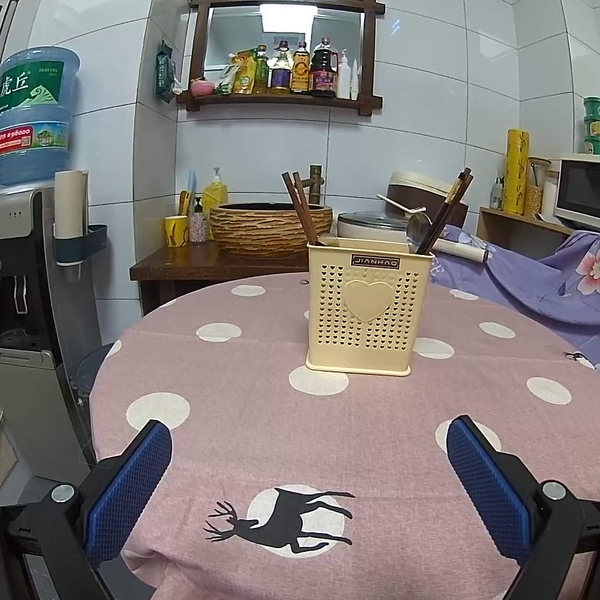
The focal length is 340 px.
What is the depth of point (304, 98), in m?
1.062
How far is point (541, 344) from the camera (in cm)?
52.1
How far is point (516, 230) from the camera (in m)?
1.308
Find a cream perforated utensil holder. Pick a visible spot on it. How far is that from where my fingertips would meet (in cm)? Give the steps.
Where the fingertips would meet: at (309, 411), depth ≈ 13.1 cm
Cream perforated utensil holder: at (368, 287), depth ≈ 38.2 cm
Ahead = object depth − fingertip depth = 38.2 − 13.1 = 25.1 cm
Right of the fingertips ≈ 6.6 cm
Down from the fingertips ≈ -7.3 cm
Distance = √(ahead² + right² + down²) = √(25.1² + 6.6² + (-7.3)²) = 27.0 cm
